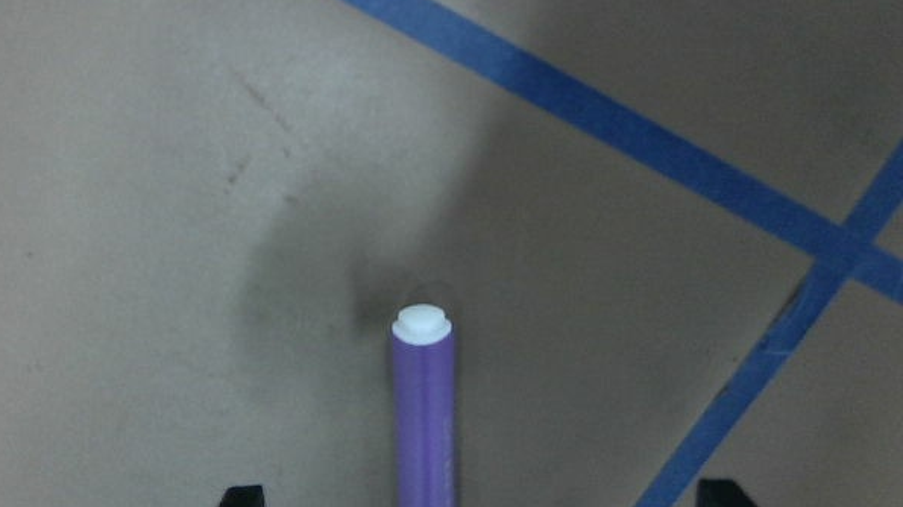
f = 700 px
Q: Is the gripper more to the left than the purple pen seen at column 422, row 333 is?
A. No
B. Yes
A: A. No
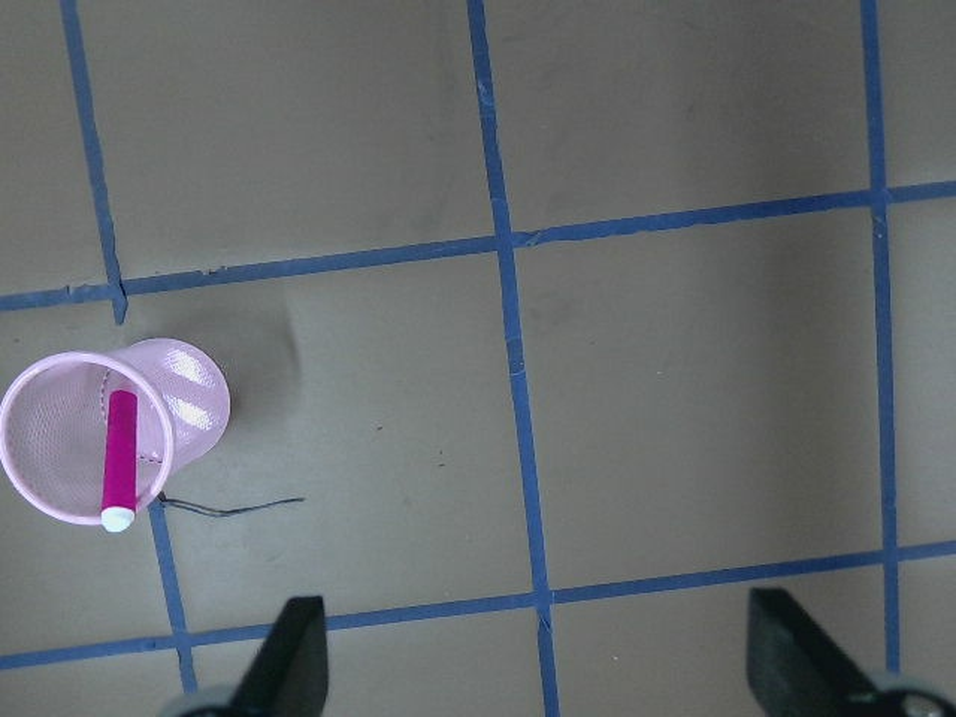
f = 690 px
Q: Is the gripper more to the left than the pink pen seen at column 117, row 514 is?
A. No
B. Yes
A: A. No
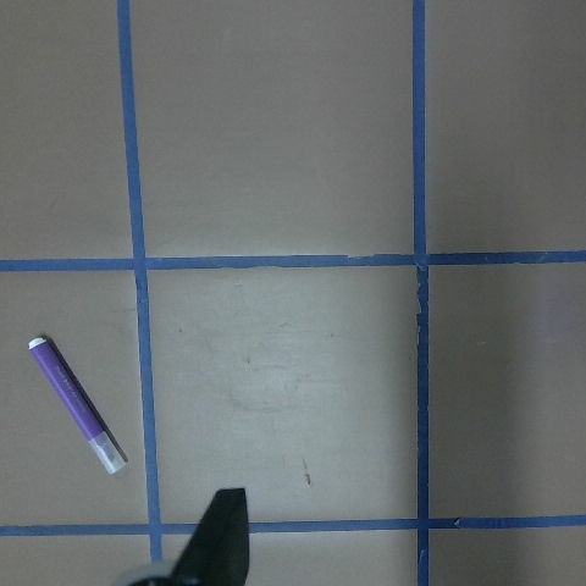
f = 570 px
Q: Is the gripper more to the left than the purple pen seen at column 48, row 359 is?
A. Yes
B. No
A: B. No
